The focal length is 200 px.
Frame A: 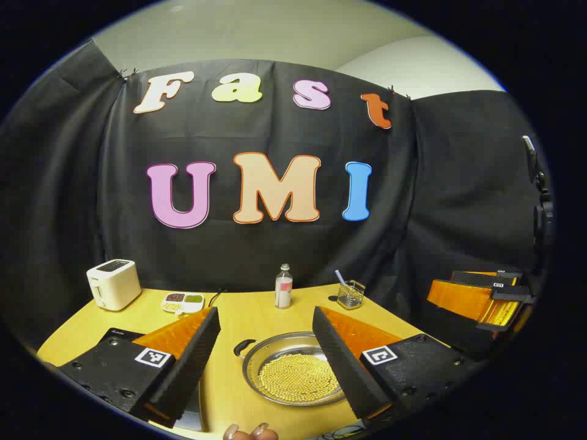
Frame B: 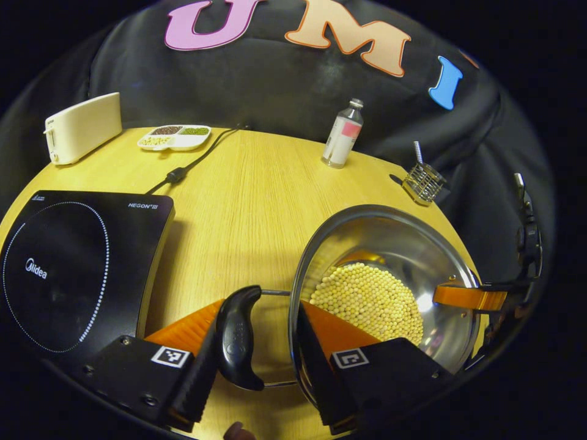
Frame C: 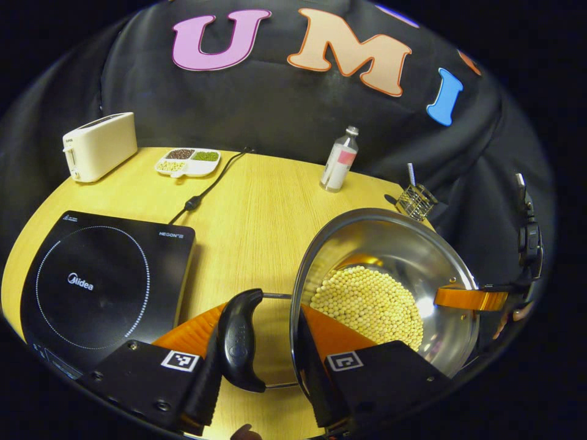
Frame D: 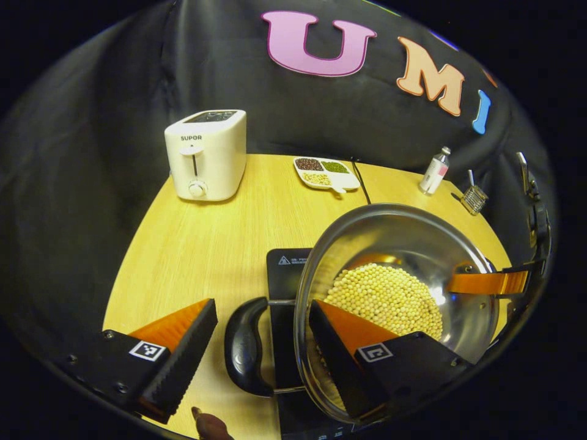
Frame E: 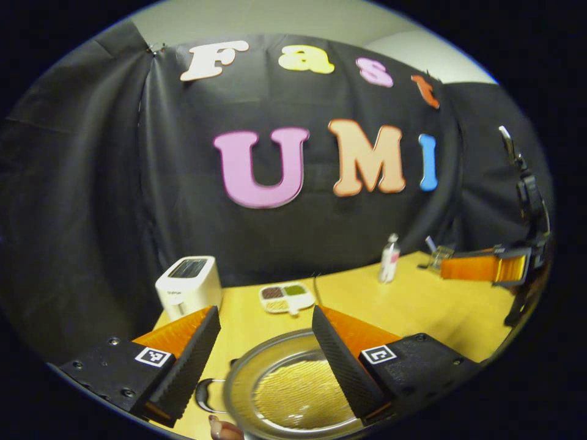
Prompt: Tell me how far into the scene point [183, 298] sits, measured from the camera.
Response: 34.4 cm

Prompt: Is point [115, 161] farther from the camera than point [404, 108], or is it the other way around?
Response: point [404, 108]

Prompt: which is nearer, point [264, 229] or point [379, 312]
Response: point [379, 312]

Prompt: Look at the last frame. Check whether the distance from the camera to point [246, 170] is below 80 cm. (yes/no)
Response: yes

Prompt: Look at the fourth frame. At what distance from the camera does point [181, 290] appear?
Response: 20.2 cm

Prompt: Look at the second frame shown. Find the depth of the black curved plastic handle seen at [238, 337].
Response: 8.5 cm

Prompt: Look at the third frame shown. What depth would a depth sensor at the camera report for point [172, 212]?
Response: 30.2 cm

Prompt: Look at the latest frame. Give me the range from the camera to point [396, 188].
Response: 71.2 cm

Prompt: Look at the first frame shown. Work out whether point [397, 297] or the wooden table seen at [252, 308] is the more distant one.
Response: point [397, 297]

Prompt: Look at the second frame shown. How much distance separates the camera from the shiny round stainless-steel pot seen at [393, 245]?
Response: 21.9 cm

